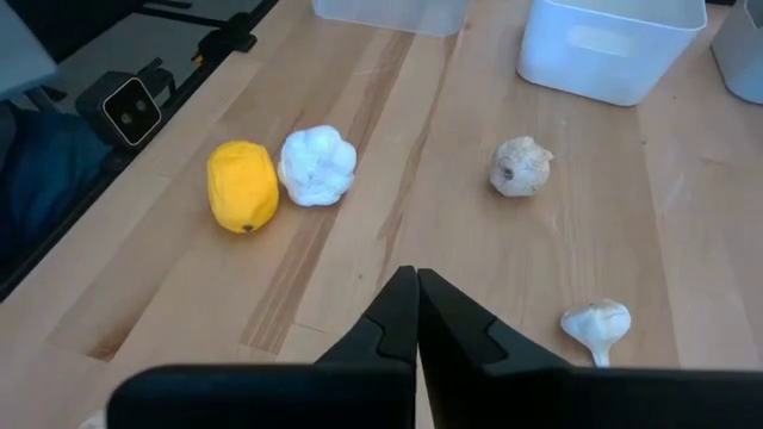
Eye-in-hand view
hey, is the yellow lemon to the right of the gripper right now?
Nope.
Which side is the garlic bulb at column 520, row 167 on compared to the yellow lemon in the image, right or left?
Right.
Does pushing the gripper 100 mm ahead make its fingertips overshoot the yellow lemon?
Nope.
